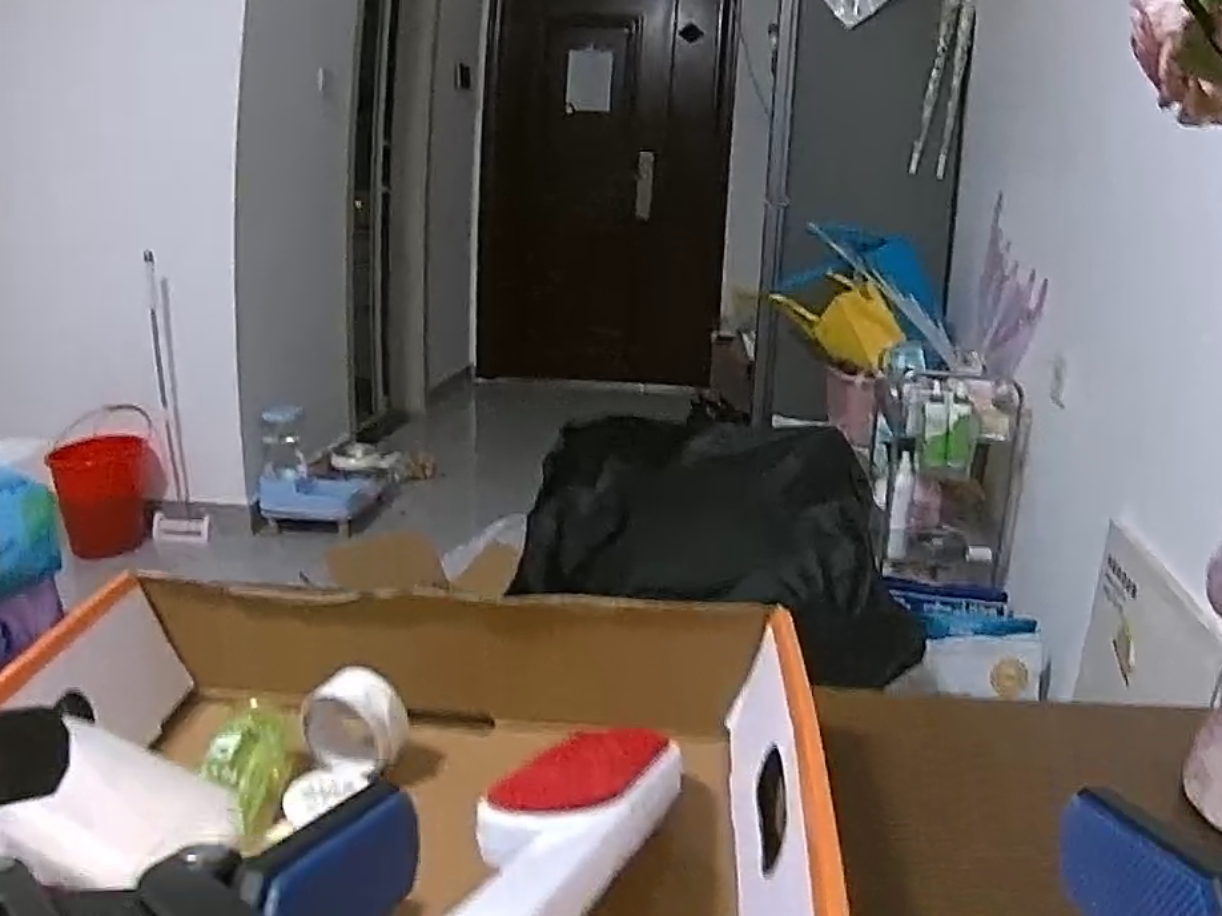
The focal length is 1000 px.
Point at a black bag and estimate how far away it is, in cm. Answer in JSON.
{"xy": [647, 509], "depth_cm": 148.4}
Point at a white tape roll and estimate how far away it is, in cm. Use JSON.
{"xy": [352, 719], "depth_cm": 41.2}
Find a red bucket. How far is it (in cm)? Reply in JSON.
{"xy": [100, 479], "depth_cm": 235.9}
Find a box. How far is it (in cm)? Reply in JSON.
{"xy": [485, 666], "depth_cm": 45.8}
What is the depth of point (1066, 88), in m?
1.68
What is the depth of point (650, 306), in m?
4.61
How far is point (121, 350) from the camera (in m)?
2.44
